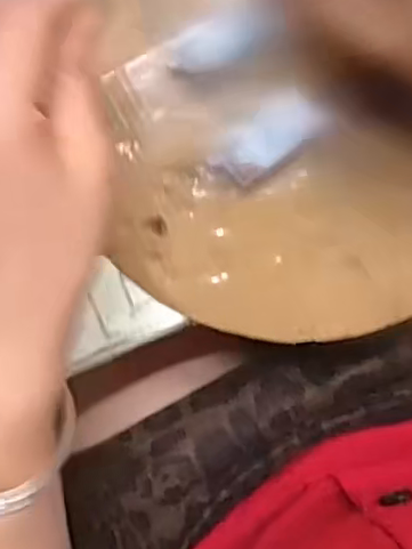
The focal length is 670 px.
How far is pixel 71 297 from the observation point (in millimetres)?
222

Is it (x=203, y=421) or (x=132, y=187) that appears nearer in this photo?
(x=132, y=187)

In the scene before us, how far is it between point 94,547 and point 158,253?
0.718 feet

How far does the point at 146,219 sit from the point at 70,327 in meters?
0.10

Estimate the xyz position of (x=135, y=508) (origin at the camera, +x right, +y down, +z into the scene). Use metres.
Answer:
(-0.043, 0.135, 0.422)

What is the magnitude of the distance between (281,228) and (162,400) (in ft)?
0.51

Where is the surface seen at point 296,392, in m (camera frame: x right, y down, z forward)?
(0.050, 0.065, 0.414)

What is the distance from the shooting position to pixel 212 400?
41.6 cm

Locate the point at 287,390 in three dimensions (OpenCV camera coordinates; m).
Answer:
(0.045, 0.065, 0.416)

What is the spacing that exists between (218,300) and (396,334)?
0.13 metres

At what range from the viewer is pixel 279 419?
0.41m

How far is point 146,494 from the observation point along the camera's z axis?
0.42 meters

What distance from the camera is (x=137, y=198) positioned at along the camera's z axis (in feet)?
1.04

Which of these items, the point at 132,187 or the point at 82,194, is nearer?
the point at 82,194

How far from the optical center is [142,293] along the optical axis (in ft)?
1.07

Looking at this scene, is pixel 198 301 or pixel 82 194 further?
pixel 198 301

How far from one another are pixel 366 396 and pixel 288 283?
121 mm

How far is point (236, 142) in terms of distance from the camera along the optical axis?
29.9cm

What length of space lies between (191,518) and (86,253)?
25.1 centimetres

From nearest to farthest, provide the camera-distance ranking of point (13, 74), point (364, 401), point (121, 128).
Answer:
point (13, 74), point (121, 128), point (364, 401)

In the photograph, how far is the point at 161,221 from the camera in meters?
0.32

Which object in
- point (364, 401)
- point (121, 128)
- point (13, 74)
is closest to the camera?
point (13, 74)

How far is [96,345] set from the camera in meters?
0.33
